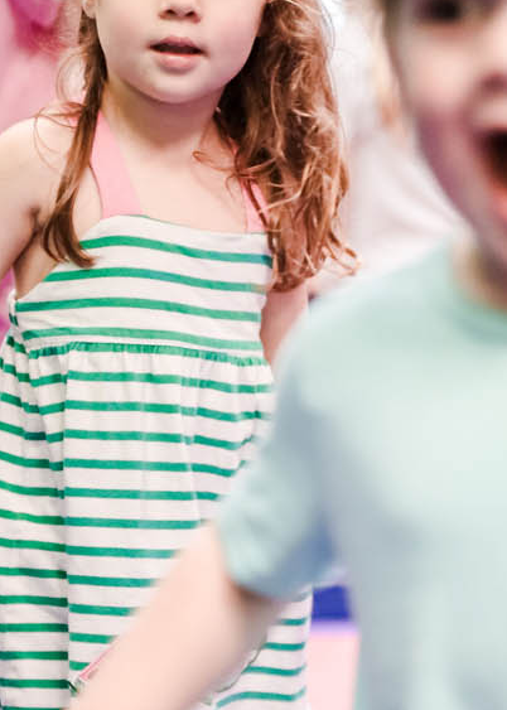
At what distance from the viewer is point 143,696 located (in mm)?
935

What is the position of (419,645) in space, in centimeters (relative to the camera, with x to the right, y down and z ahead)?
(7, 12, 88)

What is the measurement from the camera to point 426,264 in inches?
37.9

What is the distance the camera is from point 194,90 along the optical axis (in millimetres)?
1588

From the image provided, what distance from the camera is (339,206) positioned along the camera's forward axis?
5.64 feet

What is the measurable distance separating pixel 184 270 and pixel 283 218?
0.10m

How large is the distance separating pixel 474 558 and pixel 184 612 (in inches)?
6.2

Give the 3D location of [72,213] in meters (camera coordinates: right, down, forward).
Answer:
(-0.14, -0.11, 1.59)

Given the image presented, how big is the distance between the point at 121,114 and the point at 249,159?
110 mm

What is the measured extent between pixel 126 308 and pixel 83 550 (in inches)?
7.3

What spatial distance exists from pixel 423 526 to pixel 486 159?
0.52 feet

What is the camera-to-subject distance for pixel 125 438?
155 cm

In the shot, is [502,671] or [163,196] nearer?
[502,671]

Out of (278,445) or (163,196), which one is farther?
(163,196)

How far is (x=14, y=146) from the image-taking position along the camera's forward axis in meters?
1.59

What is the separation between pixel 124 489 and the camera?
1548 millimetres

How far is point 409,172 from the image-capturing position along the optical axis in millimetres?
2959

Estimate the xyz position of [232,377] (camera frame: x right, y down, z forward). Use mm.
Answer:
(-16, 17, 1583)

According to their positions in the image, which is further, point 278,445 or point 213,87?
point 213,87

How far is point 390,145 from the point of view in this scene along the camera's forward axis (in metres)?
3.03

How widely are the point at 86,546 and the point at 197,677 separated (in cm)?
60
